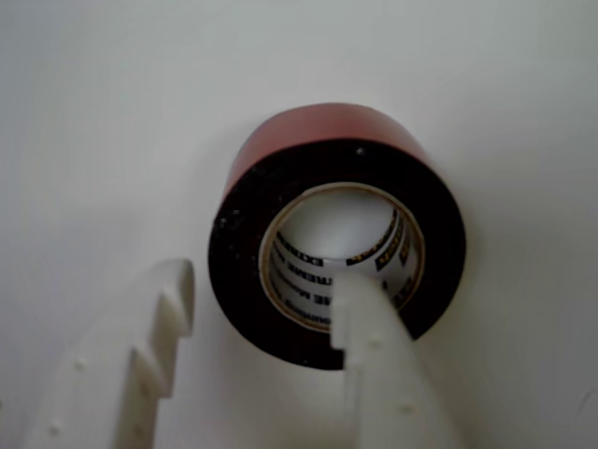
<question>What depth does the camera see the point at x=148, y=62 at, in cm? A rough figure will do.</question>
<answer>13</answer>
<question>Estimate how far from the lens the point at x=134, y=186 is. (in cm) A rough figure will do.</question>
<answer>14</answer>
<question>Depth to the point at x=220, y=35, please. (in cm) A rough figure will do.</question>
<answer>13</answer>
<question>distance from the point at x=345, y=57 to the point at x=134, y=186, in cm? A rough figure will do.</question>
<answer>15</answer>
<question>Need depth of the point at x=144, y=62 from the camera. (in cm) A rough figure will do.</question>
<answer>13</answer>
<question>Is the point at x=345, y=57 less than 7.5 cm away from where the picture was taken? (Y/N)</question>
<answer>N.</answer>
